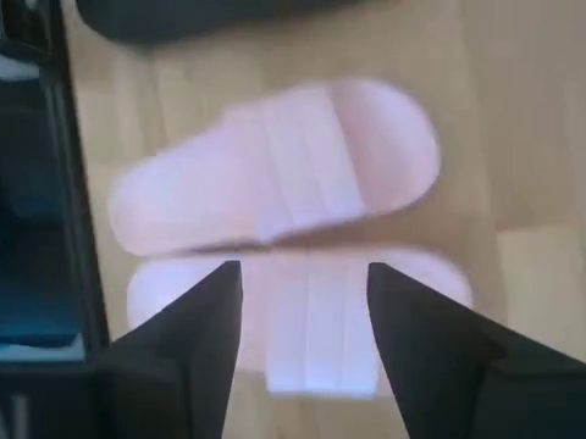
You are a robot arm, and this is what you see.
**Distance of the point at [120, 174] from the lens?
A: 7.2 in
B: 14.2 in
C: 28.1 in**
B

**What distance is the point at [574, 188] from the camera at?
A: 10.4 in
B: 5.6 in**
A

**Please tell me the depth of the point at [399, 104] as seen from the camera.
A: 19.5 in
B: 11.4 in**
B

**the point at [314, 46] further than 7 in from cam
A: Yes
B: No**
A

**How far from the point at [574, 188] is the point at [427, 209]?
A: 3.5 in
B: 0.8 in
C: 1.7 in**
A

**Measure the straight-line distance from the point at [266, 74] to the point at [399, 104].
A: 4.2 in
B: 0.7 in
C: 2.3 in
D: 1.2 in**
A

**From the viewpoint of this shot, is the point at [427, 209] under 20 in away?
A: No
B: Yes**
B

**How far into the scene is the point at [266, 74], counting from the camera?
A: 12.5 in
B: 5.7 in**
A

